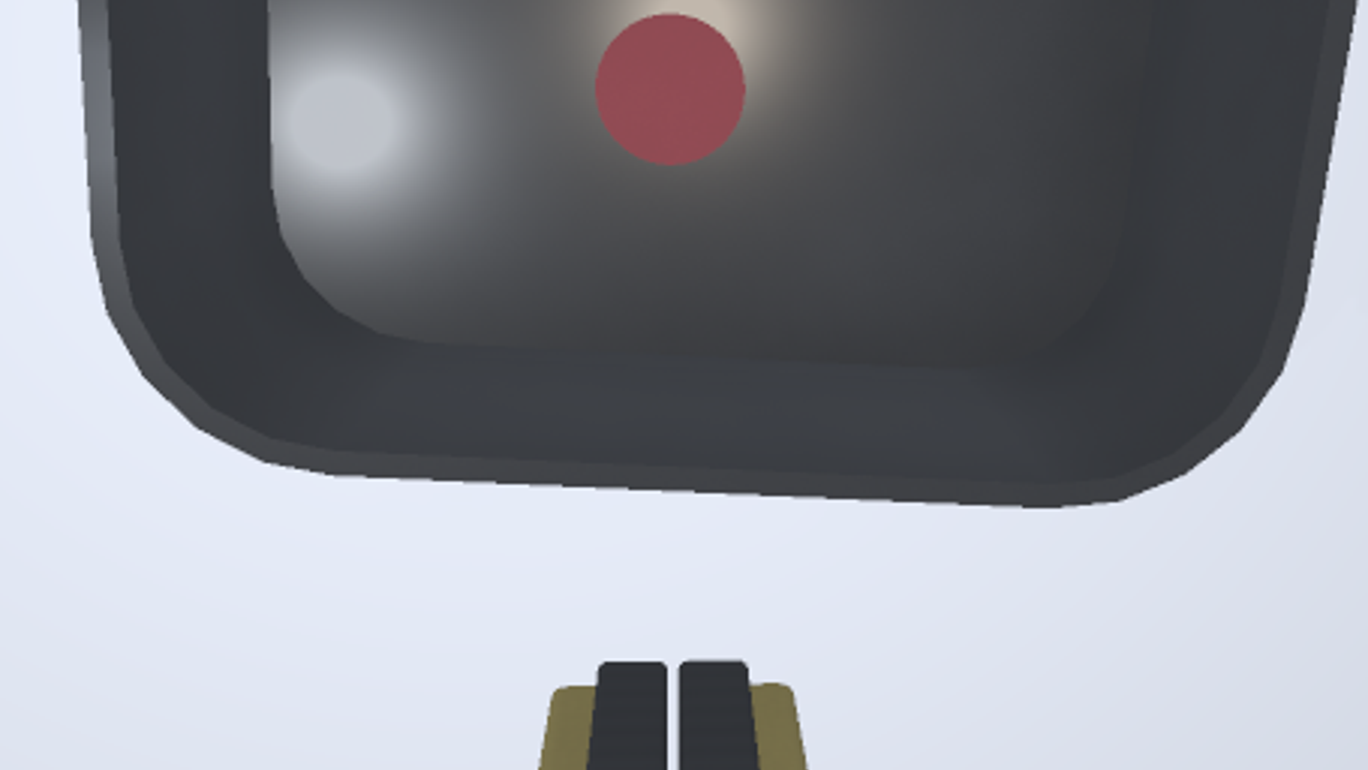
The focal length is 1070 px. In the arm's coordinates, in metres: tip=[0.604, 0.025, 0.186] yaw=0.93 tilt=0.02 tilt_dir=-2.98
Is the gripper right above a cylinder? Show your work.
Cylinder: at (668, 88)
Where the gripper would land: (681, 263)
Gap right in the image ≈ -0.002 m
Gap up in the image ≈ 0.050 m
Image right, in the arm's axes = (cos(yaw), sin(yaw)) = (cos(0.93), sin(0.93)) = (0.598, 0.802)
Image up, in the arm's axes = (-sin(yaw), cos(yaw)) = (-0.802, 0.598)
Move = gap right · image right + gap up · image up = -0.002 · (0.598, 0.802) + 0.050 · (-0.802, 0.598) = (-0.041, 0.028) m
Goal = tip + move = (0.604, 0.025) + (-0.041, 0.028) = (0.563, 0.053) m
Length of the move = √((-0.041)² + 0.028²) = 0.050 m
Lined up (within 0.02 m)? 0.050 ≥ 0.02, so no
